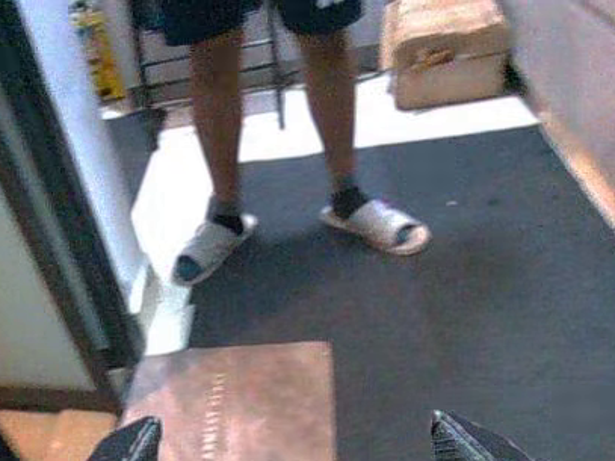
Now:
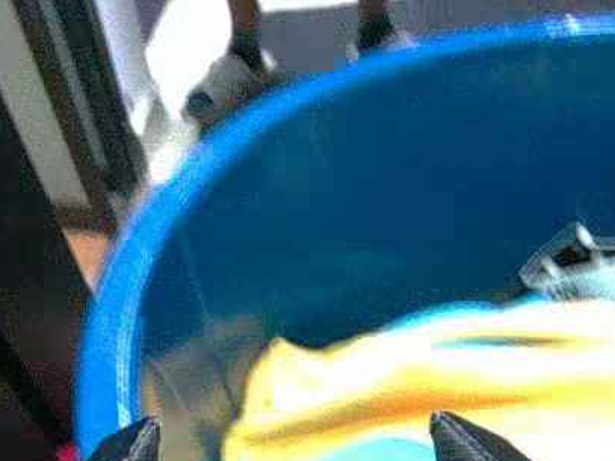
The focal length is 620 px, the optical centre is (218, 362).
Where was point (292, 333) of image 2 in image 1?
out of view
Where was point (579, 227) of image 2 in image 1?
out of view
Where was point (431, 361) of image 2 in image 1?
out of view
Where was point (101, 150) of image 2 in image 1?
[102, 331]
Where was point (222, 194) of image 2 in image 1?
out of view
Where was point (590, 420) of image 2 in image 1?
out of view
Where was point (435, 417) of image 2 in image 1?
on the gripper
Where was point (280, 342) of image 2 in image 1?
out of view
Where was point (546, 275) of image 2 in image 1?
out of view
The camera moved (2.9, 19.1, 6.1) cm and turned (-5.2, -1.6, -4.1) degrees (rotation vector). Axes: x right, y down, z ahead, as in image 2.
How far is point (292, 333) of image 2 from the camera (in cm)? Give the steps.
Match in image 1: out of view, so can't triangulate
Estimated depth ≈ 27.6 cm
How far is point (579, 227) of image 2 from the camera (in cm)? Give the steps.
Match in image 1: out of view, so can't triangulate
Estimated depth ≈ 28.2 cm
